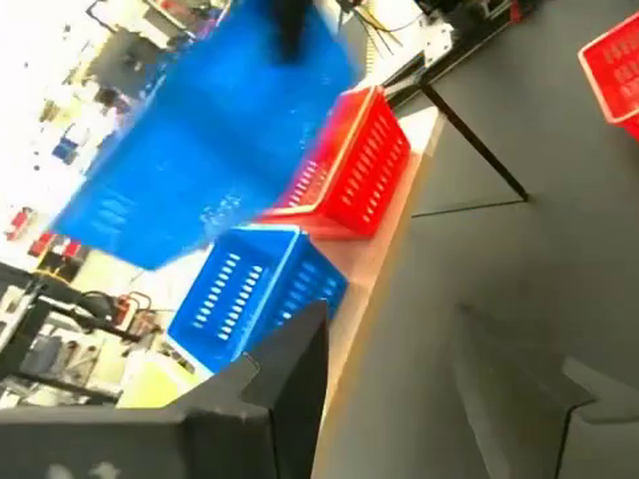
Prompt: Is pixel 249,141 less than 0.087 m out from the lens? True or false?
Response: False

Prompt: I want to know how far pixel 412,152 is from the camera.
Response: Approx. 0.348 m

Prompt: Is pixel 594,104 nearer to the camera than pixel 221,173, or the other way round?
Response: Pixel 221,173

